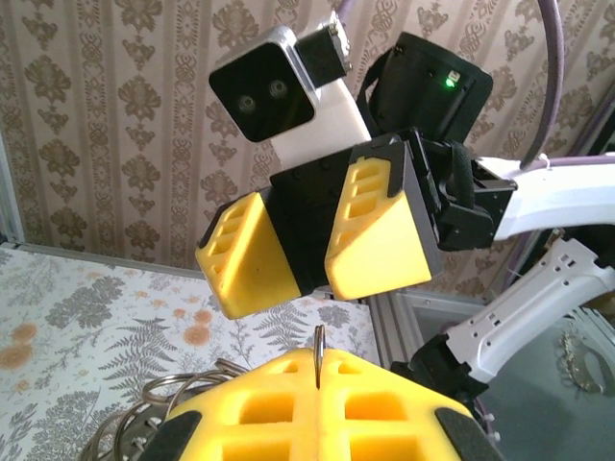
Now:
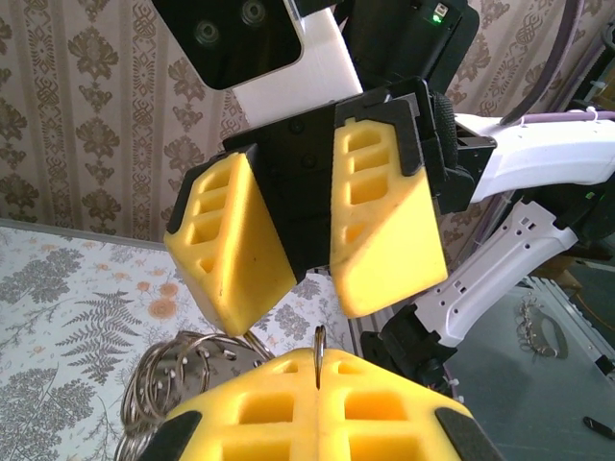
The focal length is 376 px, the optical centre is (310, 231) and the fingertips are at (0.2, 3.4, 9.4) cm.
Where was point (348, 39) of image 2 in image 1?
[374, 100]
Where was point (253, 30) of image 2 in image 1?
[276, 100]
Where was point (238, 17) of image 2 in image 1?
[268, 91]
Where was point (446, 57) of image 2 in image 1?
[462, 113]
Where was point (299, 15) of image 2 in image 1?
[314, 87]
